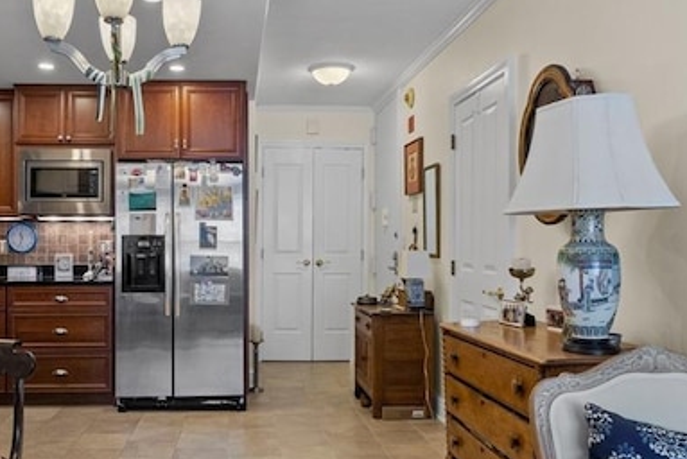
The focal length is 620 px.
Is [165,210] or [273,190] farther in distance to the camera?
[273,190]

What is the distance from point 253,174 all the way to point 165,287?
208 centimetres

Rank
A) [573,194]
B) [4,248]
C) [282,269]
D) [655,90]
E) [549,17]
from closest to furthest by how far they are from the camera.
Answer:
[573,194]
[655,90]
[549,17]
[4,248]
[282,269]

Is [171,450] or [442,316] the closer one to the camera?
[171,450]

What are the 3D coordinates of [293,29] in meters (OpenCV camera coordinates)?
(-0.35, -1.32, 4.15)

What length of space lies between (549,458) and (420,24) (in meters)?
3.20

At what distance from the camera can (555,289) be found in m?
2.91

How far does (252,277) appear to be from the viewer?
5.73 meters

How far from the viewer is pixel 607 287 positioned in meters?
2.04

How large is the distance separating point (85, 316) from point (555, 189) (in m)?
3.53

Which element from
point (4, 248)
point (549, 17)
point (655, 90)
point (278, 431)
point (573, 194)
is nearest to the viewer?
point (573, 194)

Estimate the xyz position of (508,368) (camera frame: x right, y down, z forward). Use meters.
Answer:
(0.55, 0.47, 2.17)

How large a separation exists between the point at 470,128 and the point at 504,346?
6.65 ft

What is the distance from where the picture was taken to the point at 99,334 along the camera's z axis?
4341 mm

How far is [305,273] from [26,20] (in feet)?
12.3

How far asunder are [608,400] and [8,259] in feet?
15.1

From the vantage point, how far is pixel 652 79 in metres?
2.34

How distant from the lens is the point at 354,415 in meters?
4.36

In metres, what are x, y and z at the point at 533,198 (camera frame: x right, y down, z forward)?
(0.58, -0.09, 2.03)

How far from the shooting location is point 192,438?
3694mm

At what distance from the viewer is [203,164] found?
14.5 feet

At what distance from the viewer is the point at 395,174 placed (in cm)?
558

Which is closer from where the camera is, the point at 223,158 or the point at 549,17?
the point at 549,17
